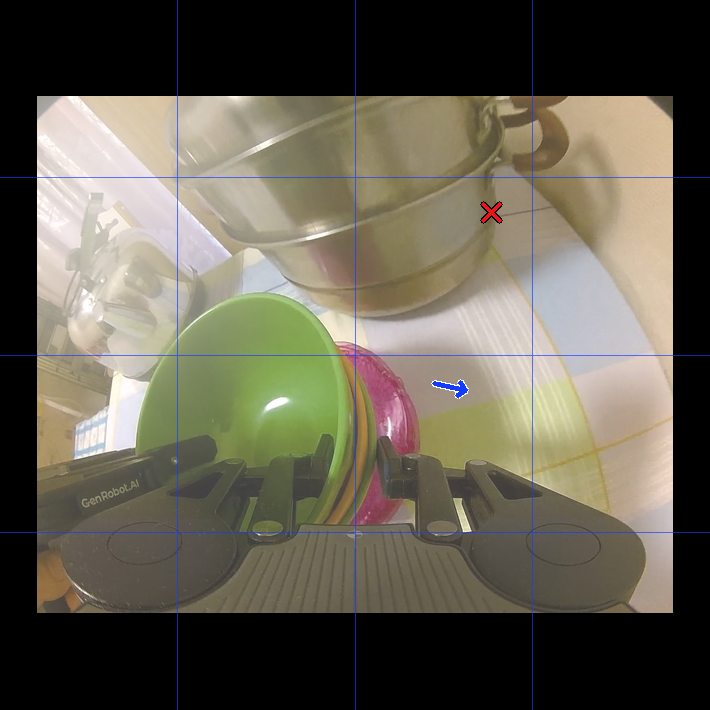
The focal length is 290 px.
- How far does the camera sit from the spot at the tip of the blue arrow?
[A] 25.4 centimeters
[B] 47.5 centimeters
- [A] 25.4 centimeters
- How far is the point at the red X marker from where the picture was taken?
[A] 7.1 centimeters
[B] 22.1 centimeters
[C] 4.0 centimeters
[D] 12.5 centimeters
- [B] 22.1 centimeters
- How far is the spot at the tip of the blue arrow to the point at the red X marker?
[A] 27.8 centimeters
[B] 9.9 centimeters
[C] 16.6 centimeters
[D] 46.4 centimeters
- [C] 16.6 centimeters
